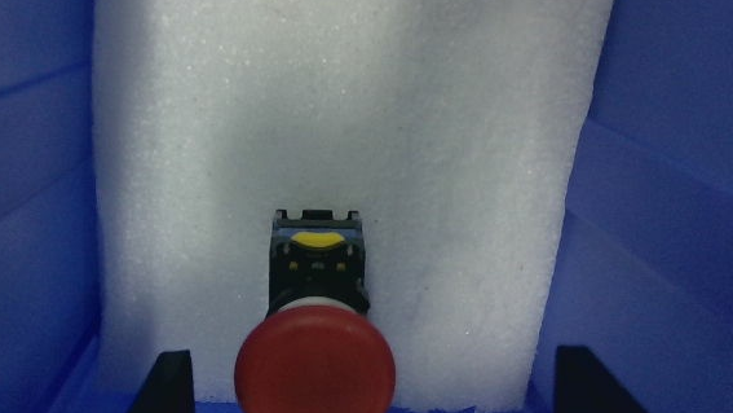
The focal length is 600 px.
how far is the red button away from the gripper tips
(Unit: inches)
1.1
